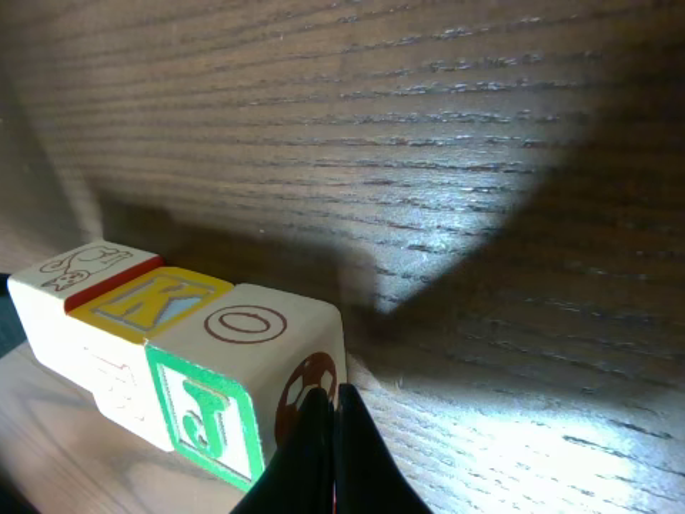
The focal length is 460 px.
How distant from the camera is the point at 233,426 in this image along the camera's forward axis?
0.084 meters

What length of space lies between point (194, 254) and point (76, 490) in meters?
0.247

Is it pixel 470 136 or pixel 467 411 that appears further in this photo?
pixel 467 411

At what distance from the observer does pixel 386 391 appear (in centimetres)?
10.0

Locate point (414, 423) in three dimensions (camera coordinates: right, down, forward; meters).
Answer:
(0.015, 0.035, 0.100)

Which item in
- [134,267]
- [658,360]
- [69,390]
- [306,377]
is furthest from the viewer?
[69,390]

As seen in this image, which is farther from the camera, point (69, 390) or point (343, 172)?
point (69, 390)

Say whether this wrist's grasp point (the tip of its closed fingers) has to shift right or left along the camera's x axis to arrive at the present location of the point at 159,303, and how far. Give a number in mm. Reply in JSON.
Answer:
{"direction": "left", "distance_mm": 39}

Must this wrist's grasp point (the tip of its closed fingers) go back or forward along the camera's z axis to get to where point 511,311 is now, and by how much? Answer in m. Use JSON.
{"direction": "back", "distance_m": 0.017}

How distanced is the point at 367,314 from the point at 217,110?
0.052 m

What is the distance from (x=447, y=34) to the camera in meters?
0.067

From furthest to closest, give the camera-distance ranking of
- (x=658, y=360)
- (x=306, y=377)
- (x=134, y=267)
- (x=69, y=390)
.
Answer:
(x=69, y=390) → (x=134, y=267) → (x=306, y=377) → (x=658, y=360)

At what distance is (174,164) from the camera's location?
0.109 metres

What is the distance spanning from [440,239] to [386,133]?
2.0 cm

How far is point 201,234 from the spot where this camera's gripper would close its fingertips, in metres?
0.054

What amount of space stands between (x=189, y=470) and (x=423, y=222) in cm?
14.5

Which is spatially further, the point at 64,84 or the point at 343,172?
the point at 64,84

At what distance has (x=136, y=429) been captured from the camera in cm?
10.8

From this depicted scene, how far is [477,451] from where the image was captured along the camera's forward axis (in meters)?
0.093

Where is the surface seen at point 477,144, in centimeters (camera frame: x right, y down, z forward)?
(2.0, -1.7, 7.0)

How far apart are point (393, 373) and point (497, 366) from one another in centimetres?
2.3

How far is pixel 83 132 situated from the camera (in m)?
0.125

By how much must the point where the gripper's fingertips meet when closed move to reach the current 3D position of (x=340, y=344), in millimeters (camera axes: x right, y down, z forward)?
(3, -16, 4)

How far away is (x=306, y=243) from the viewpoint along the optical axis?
9.6cm

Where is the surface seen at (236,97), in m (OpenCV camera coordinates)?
(-0.021, -0.032, 0.091)

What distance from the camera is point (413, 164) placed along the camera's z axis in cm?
7.8

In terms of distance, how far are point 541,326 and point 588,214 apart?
20mm
